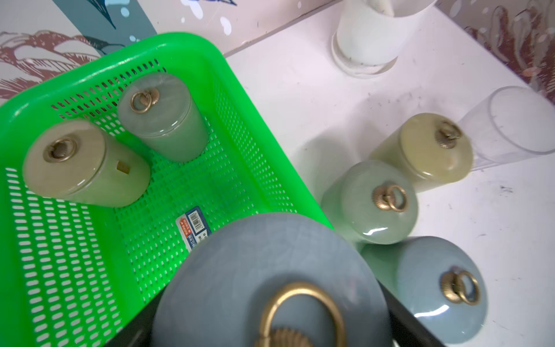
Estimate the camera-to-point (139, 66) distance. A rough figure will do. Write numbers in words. ten inches
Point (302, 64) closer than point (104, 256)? no
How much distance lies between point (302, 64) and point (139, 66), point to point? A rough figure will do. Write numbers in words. ten inches
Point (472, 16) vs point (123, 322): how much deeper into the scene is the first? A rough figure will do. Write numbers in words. eight inches
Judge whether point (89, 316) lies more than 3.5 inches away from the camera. yes
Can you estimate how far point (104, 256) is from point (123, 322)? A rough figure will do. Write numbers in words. three inches
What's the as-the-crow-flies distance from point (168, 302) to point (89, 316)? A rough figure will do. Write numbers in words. nine inches
